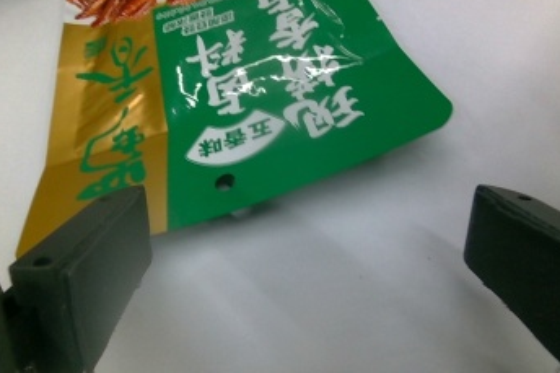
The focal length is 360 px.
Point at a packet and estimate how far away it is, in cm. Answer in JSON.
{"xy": [240, 85], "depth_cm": 15.3}
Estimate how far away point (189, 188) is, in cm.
14.1
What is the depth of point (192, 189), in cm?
14.0
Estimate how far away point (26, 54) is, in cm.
21.5
